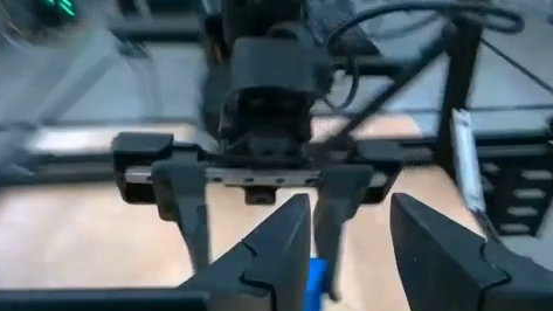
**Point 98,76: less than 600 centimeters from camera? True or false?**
true

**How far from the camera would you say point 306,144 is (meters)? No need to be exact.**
It's roughly 0.25 meters from the lens.

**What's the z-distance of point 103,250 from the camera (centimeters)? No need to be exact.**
Maybe 51 centimeters.

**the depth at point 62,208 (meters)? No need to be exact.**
About 0.58 meters.

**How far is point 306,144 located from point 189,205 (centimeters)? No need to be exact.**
approx 8 centimeters

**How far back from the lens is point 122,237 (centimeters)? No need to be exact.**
Around 53 centimeters.

